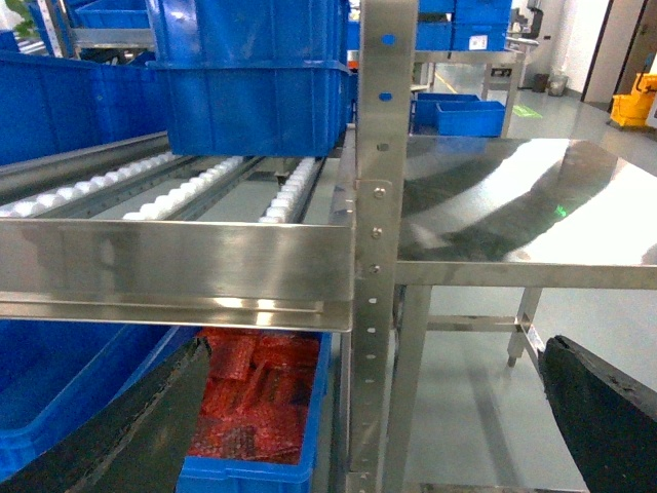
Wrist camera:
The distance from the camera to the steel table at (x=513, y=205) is 71.4 cm.
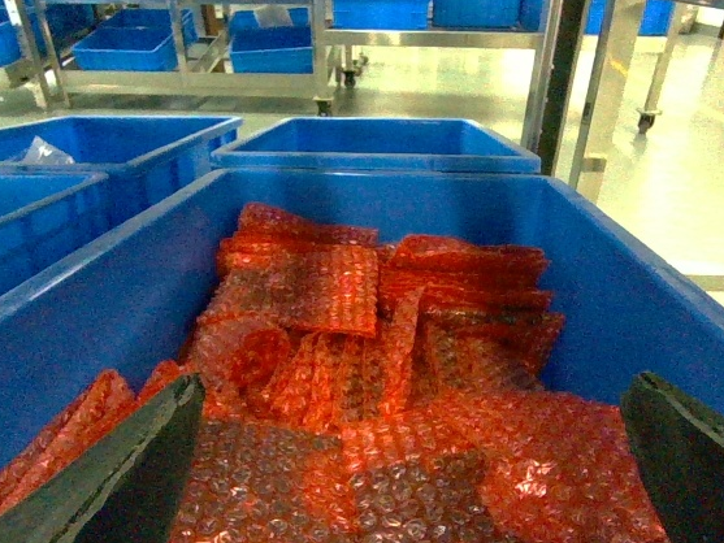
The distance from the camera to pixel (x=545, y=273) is 47.0 cm.
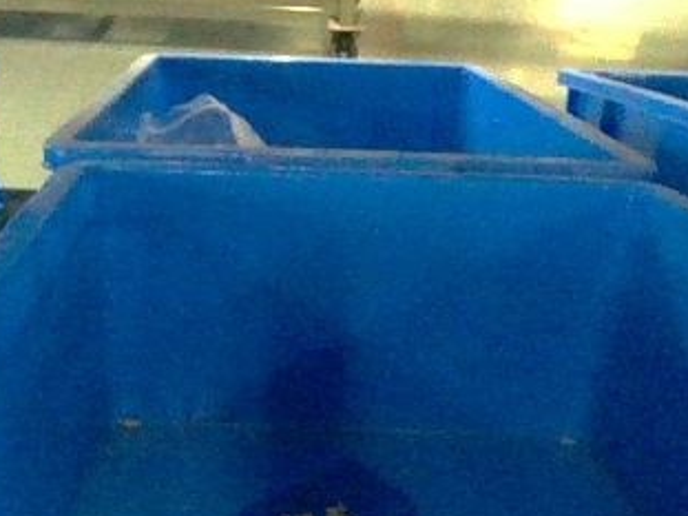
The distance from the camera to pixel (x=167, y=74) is 93.6 cm.
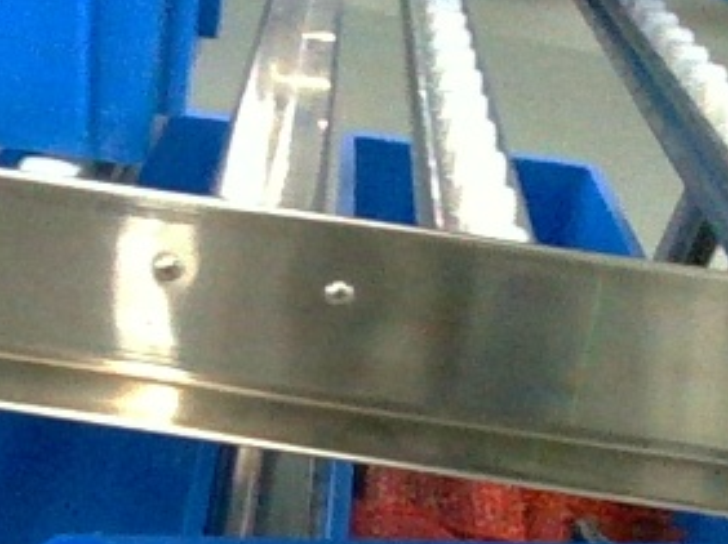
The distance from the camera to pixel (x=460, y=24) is 65.6 cm.
